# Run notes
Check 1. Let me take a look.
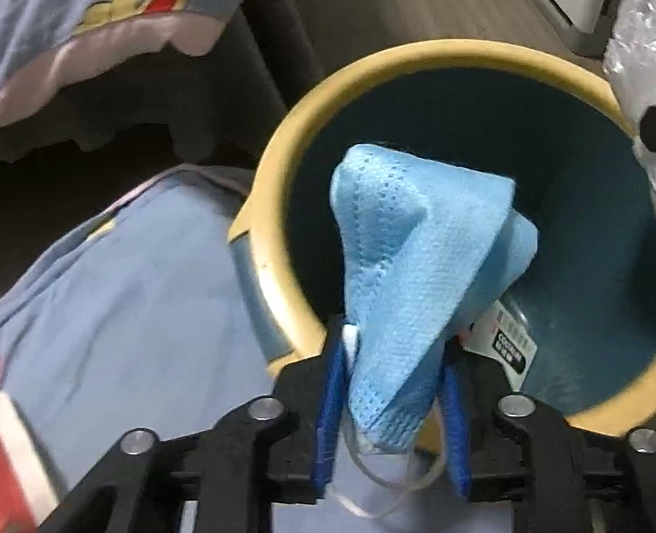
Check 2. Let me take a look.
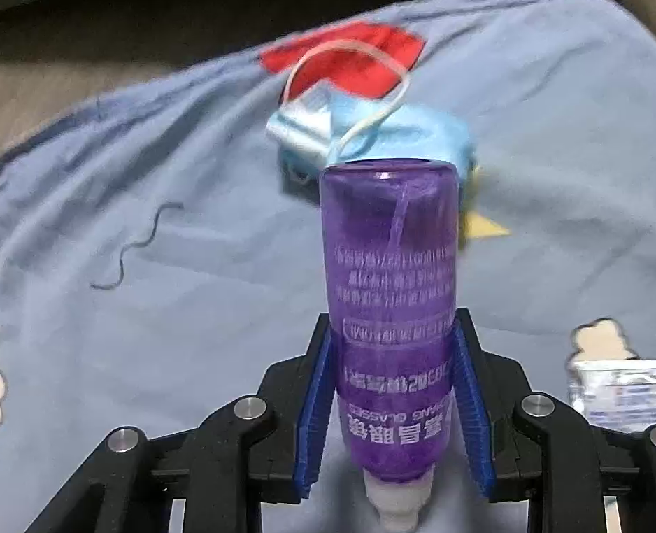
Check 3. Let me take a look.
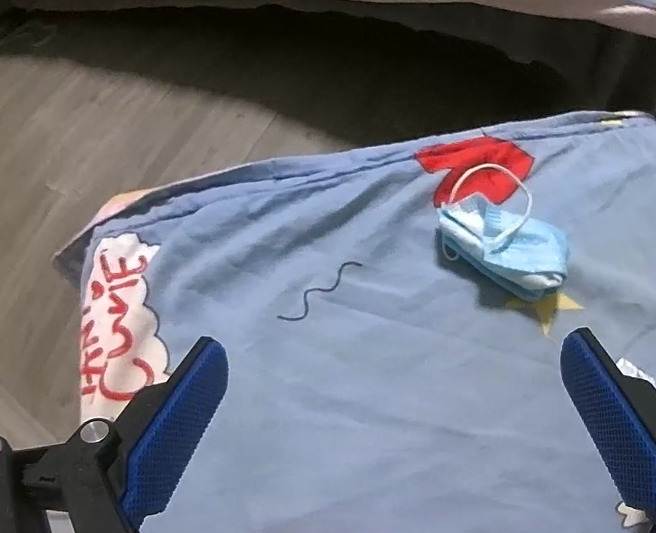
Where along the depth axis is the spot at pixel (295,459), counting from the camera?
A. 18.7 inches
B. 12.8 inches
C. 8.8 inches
C.

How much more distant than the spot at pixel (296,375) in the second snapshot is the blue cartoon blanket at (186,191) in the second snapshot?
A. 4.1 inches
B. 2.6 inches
A.

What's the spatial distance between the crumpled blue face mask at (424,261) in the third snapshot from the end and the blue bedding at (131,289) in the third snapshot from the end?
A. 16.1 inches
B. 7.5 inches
B.

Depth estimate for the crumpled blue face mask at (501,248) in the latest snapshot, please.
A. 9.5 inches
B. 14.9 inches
A.

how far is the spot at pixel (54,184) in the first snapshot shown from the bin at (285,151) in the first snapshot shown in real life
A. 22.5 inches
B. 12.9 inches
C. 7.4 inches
A.

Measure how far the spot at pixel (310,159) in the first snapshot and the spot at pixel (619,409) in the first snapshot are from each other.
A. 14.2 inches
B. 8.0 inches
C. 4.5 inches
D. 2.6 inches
B.

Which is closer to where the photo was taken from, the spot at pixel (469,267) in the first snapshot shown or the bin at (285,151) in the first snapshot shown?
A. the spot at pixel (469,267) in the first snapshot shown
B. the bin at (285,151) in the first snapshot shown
A.

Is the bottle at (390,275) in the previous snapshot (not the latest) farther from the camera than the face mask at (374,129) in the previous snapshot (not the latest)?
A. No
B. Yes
A.

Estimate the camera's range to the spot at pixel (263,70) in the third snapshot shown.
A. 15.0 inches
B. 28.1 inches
B.

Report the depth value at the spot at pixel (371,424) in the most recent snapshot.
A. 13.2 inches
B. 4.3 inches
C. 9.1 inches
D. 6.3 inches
C.

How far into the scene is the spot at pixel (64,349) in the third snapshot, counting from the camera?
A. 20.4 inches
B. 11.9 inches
A.

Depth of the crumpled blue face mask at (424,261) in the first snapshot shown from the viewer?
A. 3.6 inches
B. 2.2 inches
A.

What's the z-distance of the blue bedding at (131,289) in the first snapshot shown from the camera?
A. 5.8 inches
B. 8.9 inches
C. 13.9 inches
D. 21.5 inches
B.

